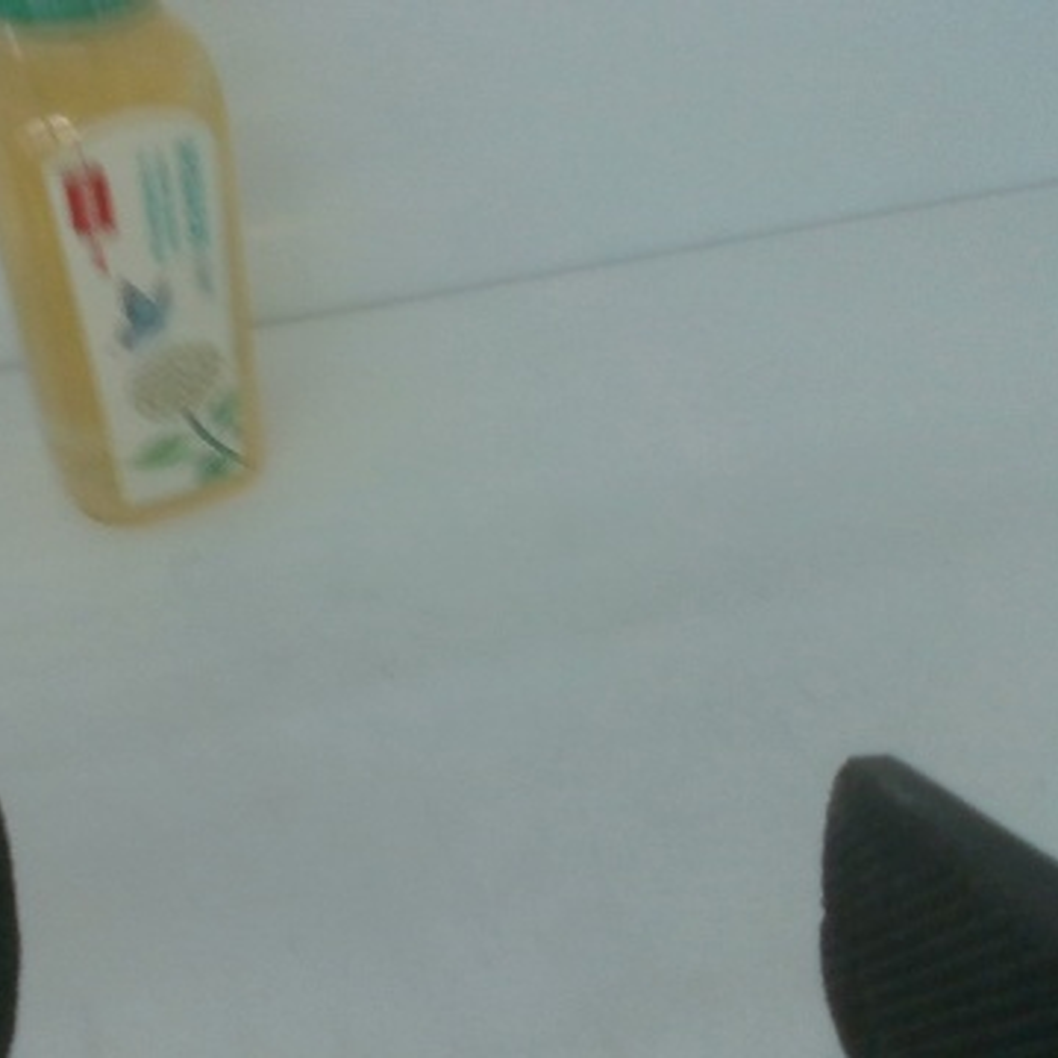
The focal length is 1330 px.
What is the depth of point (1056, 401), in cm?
43.0
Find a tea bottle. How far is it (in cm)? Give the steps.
Pixel: (113, 265)
Endpoints: (6, 274), (240, 231)
Apparent span = √((240 − 6)² + (274 − 231)²) = 238 px
True span ≈ 6.0 cm
Distance from the camera = focal length × true span ÷ apparent span = 1330 × 6.0 ÷ 238 = 33.5 cm
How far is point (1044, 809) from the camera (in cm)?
31.2
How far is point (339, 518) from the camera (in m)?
0.401
